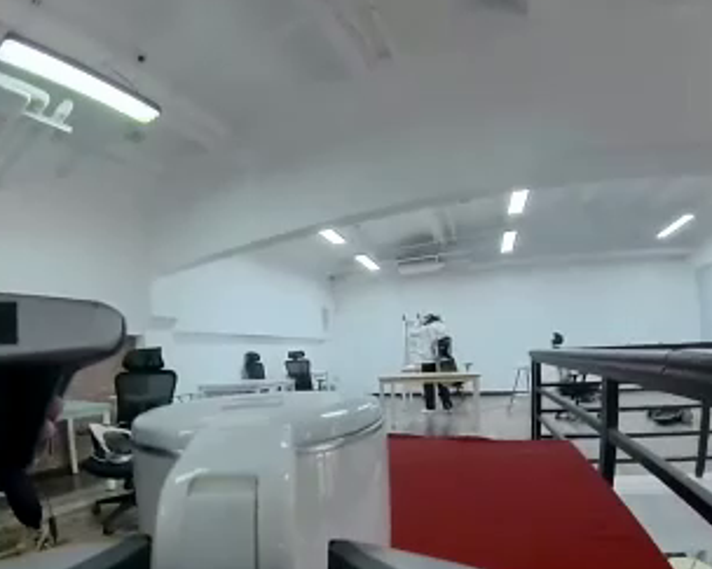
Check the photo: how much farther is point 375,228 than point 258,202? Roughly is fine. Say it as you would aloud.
two hundred seventy-six centimetres
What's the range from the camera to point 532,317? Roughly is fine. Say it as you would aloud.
five hundred ninety-one centimetres
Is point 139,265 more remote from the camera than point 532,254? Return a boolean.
false
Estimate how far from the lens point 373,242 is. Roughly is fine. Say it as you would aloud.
six hundred fourteen centimetres
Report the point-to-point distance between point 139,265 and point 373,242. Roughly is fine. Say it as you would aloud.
three hundred eighty-five centimetres
